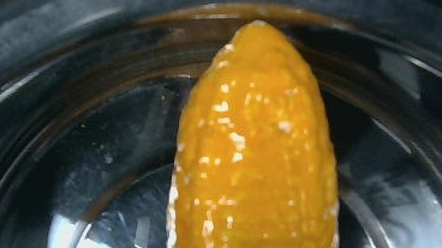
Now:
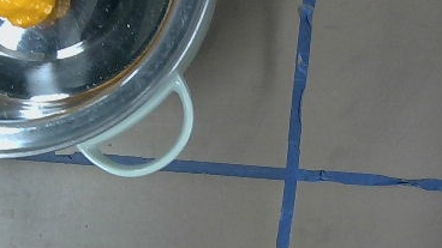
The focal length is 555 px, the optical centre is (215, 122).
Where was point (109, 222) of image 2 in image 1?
out of view
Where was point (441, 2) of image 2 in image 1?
out of view
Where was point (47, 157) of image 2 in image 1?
out of view
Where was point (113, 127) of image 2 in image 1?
out of view
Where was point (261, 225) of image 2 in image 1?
out of view
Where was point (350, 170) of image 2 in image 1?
out of view
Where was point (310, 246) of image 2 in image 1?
out of view
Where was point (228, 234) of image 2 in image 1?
out of view
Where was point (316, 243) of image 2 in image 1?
out of view
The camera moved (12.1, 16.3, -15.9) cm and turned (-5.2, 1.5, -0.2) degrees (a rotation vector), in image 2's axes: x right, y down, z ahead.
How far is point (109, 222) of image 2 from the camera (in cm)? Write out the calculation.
In image 1: out of view, so can't triangulate
Depth ≈ 45.0 cm
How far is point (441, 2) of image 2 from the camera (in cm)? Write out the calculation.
In image 1: out of view, so can't triangulate
Depth ≈ 43.3 cm
